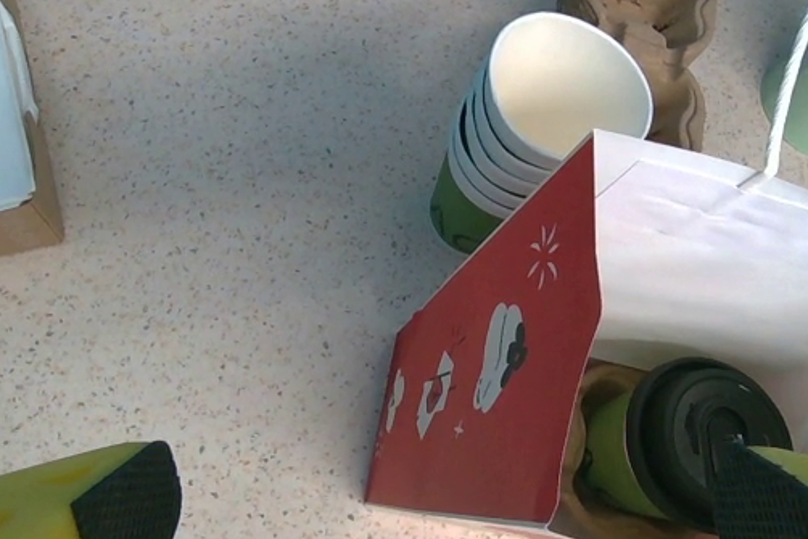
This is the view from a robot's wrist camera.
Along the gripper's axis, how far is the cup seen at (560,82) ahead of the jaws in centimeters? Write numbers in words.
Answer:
twenty-seven centimetres
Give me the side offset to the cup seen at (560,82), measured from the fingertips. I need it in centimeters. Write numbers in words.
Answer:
right by six centimetres
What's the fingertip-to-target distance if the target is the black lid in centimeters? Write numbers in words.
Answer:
twenty-six centimetres
